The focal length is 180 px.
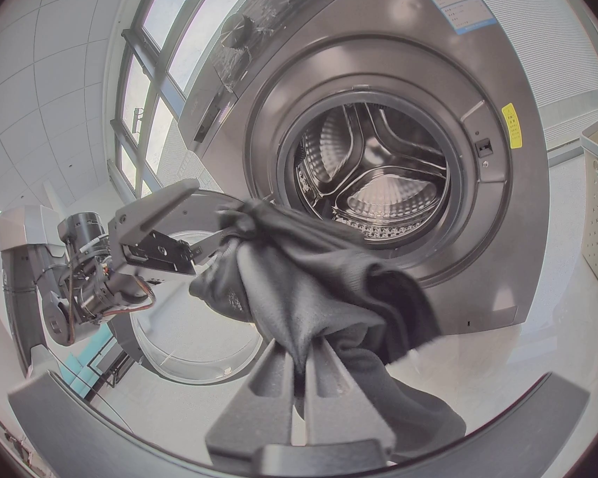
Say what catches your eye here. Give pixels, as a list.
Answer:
- garment (308, 284)

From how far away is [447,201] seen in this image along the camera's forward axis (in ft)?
0.829

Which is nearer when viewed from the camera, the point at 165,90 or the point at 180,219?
the point at 180,219

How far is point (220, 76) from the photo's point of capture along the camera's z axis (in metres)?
0.224

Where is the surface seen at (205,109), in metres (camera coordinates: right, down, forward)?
(-0.182, -0.250, 0.278)

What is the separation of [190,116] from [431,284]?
2.010 feet

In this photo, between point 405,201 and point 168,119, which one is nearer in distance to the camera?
point 405,201

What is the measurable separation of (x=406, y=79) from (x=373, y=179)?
1.265 ft

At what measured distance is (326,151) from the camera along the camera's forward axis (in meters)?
0.541

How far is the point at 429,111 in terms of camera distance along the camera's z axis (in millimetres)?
160

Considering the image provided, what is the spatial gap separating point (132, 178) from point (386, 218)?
390.1 centimetres

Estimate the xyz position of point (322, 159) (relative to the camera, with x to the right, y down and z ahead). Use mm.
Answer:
(79, -263, 565)

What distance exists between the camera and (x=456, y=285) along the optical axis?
278 millimetres

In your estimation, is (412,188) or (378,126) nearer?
(378,126)

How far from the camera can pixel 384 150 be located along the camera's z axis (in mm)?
448

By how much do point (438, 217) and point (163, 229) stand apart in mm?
508

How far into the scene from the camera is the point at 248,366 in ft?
0.953

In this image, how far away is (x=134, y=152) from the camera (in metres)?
1.908
